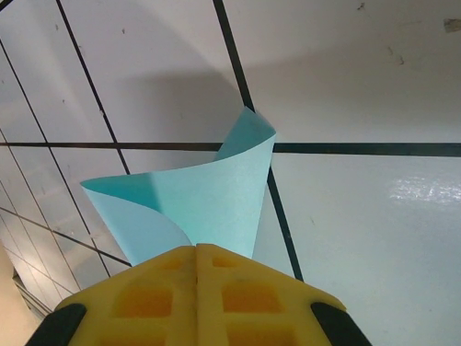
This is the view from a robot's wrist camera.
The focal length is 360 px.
For alignment with the paper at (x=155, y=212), is a left correction of the hand required? Reply YES or NO.

YES

